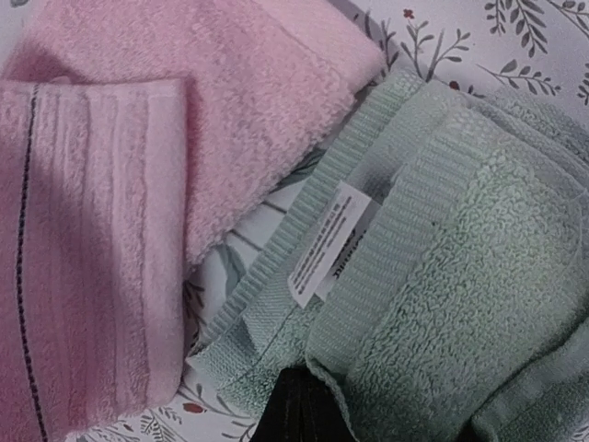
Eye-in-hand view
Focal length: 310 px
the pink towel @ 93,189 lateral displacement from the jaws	7.5 centimeters to the left.
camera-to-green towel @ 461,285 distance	7.1 centimeters.
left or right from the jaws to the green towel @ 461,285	Right.
